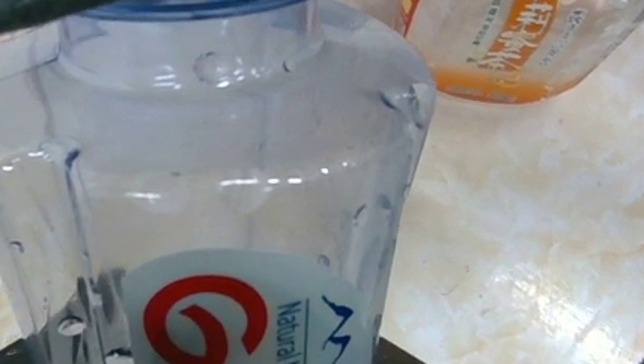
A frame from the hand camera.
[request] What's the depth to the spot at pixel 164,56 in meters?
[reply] About 0.067 m
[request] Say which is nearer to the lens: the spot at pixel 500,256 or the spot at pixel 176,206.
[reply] The spot at pixel 176,206
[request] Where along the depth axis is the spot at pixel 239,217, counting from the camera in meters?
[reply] About 0.063 m
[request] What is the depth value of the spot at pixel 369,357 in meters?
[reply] About 0.084 m
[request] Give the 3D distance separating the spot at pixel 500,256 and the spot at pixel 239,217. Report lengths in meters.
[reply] About 0.321 m
